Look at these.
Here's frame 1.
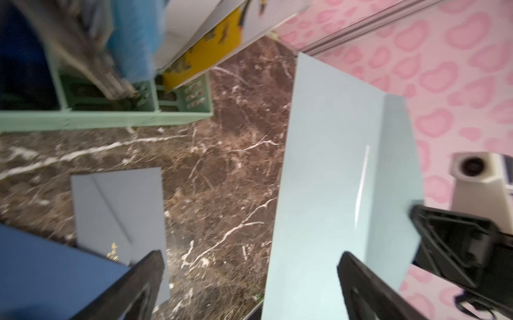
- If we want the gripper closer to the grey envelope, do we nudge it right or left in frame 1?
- Left
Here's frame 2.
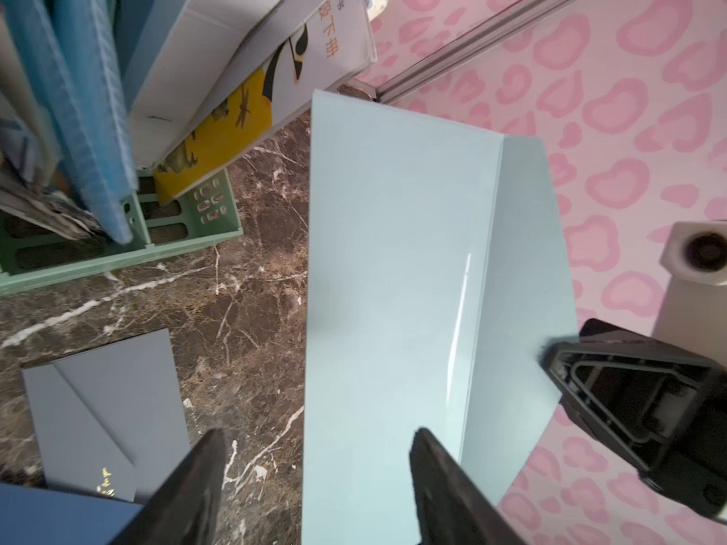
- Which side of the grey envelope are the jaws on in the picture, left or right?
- Right
